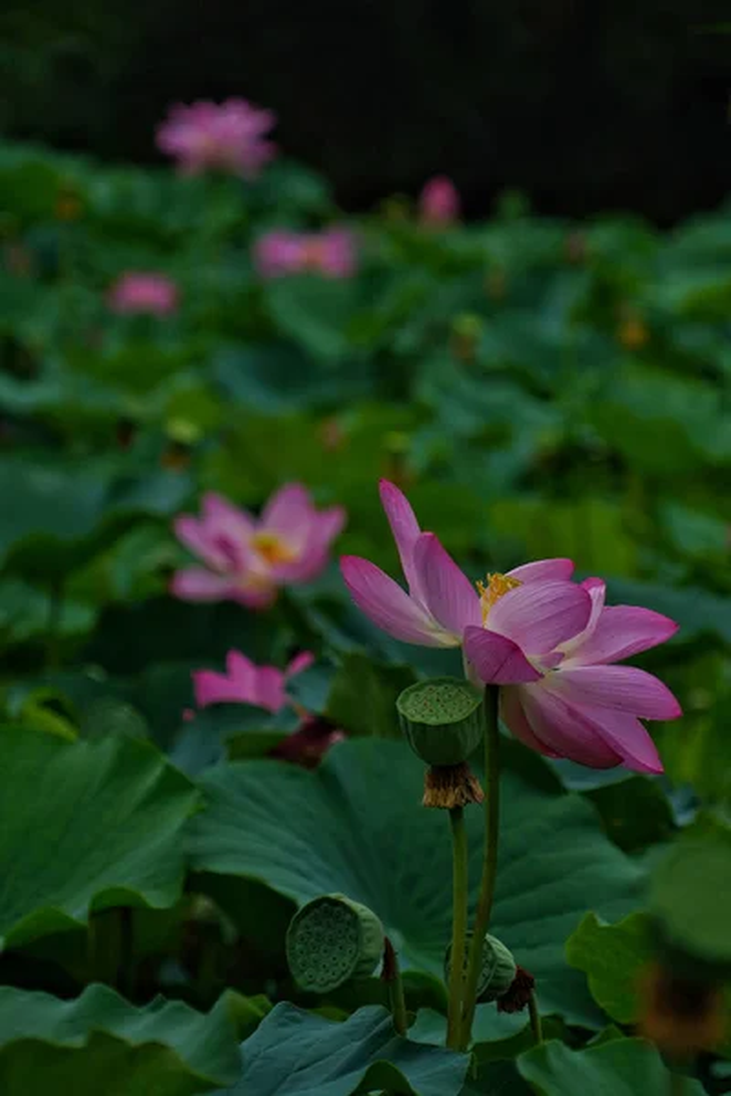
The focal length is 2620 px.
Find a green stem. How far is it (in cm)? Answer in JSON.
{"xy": [487, 857], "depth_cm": 162.8}
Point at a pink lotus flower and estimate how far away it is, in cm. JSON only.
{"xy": [529, 643], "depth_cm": 164.1}
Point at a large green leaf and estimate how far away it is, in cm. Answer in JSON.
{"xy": [413, 853], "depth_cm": 204.8}
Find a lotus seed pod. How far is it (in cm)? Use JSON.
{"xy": [333, 943], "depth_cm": 161.9}
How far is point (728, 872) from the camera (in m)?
1.24
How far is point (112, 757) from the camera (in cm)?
202.7
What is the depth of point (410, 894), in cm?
201.9
